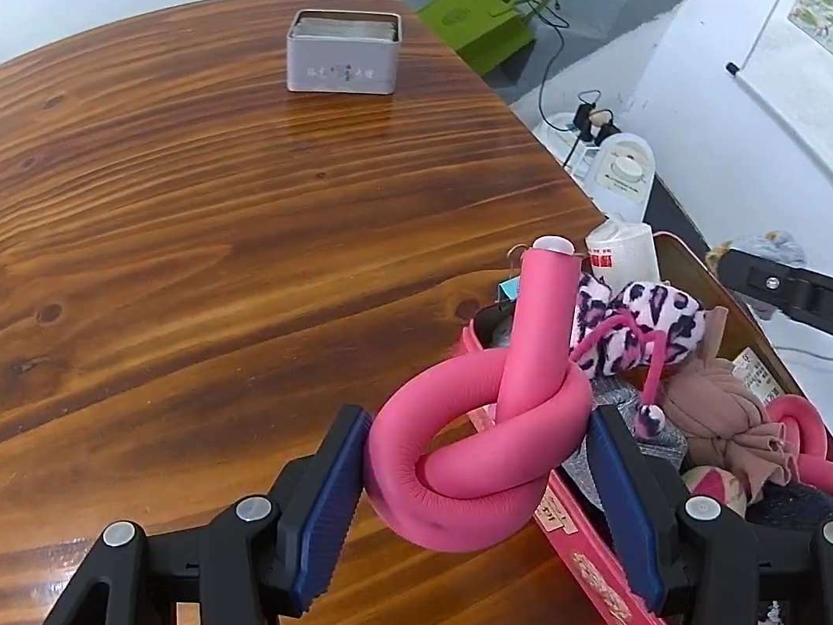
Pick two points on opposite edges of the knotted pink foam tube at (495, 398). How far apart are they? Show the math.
True span: about 3.8 cm
Edges: (451, 358), (562, 461)
Span in the image = sqrt((562 - 451)^2 + (461 - 358)^2) = 151 px
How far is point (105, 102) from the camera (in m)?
0.360
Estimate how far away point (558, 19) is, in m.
1.152
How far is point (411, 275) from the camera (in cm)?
31.8
